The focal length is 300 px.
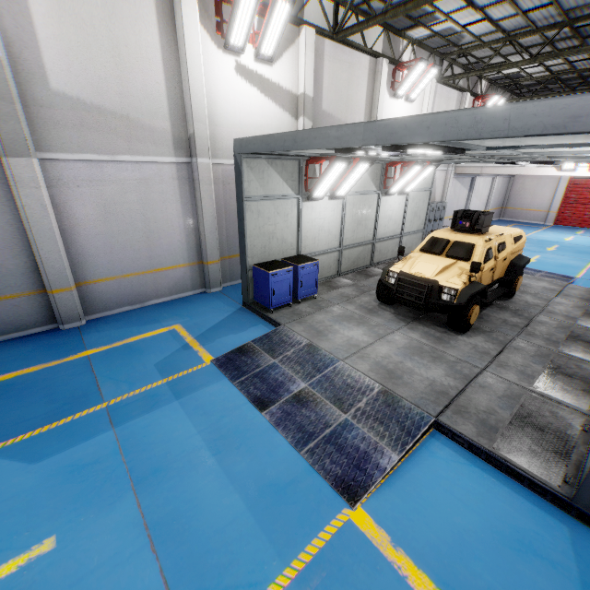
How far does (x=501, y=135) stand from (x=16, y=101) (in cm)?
848

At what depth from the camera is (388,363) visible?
607 cm

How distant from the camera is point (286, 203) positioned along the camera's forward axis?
8555 millimetres

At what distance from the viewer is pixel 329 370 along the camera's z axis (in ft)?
19.4

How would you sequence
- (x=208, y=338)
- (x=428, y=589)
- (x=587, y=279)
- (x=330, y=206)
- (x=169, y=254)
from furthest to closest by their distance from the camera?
(x=587, y=279)
(x=330, y=206)
(x=169, y=254)
(x=208, y=338)
(x=428, y=589)

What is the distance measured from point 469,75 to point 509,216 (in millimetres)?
17128

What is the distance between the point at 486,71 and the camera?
1324cm

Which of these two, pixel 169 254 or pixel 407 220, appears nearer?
pixel 169 254

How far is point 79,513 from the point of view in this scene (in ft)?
11.6

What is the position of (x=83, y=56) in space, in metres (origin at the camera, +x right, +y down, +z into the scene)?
(-4.61, -5.19, 6.43)

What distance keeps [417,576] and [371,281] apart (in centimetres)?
840

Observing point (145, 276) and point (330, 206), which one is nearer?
point (145, 276)

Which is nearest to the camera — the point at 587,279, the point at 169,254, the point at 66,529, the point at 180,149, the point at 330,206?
the point at 66,529

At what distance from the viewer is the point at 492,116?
3264mm

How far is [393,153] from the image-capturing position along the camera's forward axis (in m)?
5.45

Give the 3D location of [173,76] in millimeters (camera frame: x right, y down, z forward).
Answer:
(-3121, -5636, 7594)

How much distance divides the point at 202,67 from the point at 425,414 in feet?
31.6

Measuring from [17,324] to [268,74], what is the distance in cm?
981

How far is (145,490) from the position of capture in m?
3.82

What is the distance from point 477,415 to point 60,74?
10491mm

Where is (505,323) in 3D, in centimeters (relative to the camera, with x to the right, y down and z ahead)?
(557, 74, 780)

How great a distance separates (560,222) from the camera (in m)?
23.9

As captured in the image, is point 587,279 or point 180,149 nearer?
point 180,149
